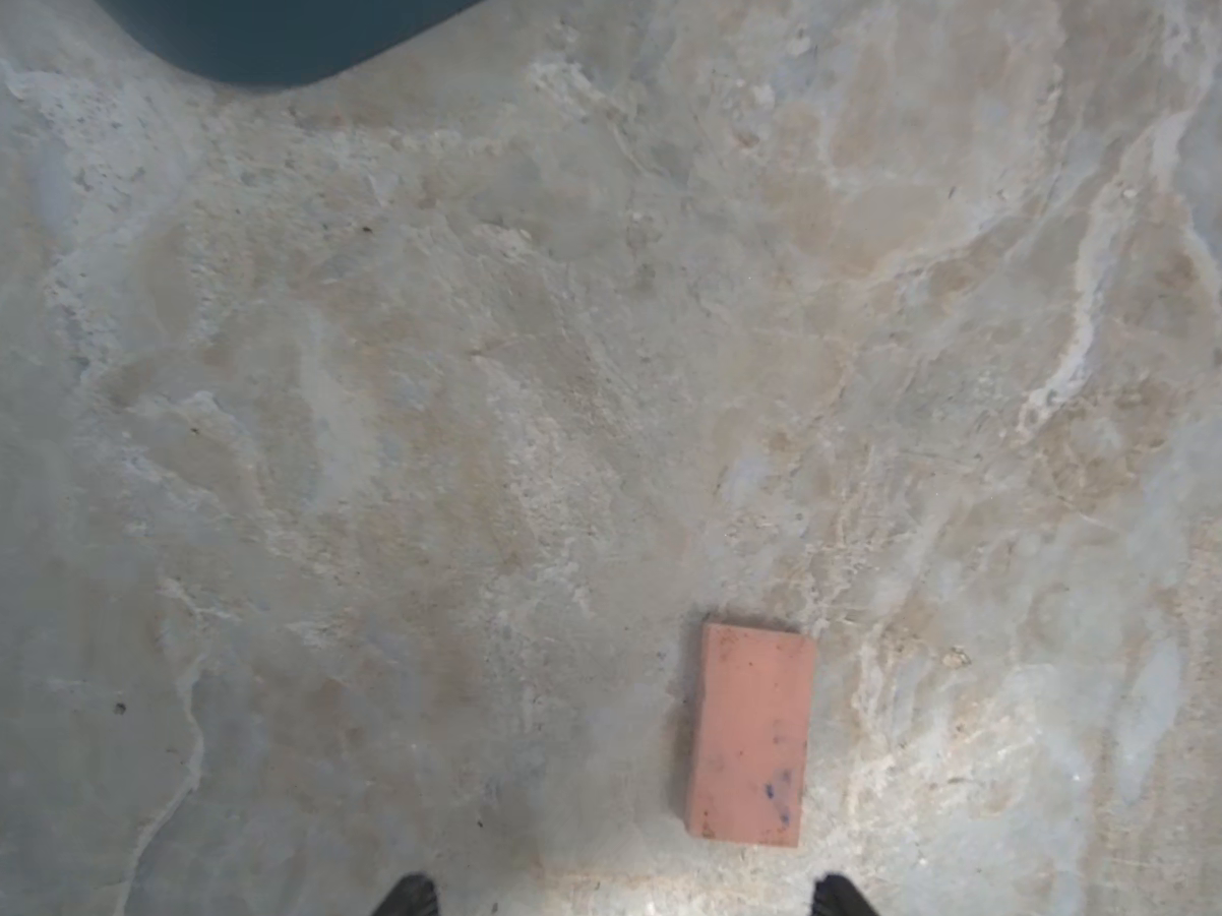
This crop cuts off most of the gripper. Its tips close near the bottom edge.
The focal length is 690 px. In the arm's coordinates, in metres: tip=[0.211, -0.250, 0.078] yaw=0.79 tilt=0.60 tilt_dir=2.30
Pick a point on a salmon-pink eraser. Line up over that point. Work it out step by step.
Salmon-pink eraser: pixel (752, 735)
Where the gripper would land: (616, 783)
Error right in the picture ≈ 0.030 m
Error up in the picture ≈ 0.011 m
Picture right, in the arm's axes = (cos(yaw), sin(yaw)) = (cos(0.79), sin(0.79)) = (0.704, 0.710)
Picture up, in the arm's axes = (-sin(yaw), cos(yaw)) = (-0.710, 0.704)
Move = error right × picture right + error up × picture up = 0.030 × (0.704, 0.710) + 0.011 × (-0.710, 0.704) = (0.013, 0.029) m
Goal = tip + move = (0.211, -0.250) + (0.013, 0.029) = (0.224, -0.221) m
Distance to move = √(0.013² + 0.029²) = 0.032 m
Lined up to begin with (within 0.02 m)? 0.032 ≥ 0.02, so no
